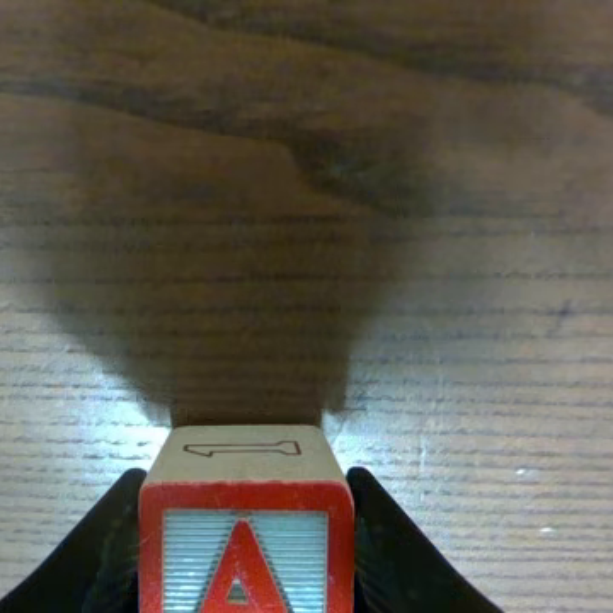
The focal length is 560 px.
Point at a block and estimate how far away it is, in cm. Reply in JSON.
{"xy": [244, 511], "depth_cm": 7.6}
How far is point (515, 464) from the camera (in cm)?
11.1
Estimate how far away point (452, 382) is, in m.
0.103
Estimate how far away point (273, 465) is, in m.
0.082
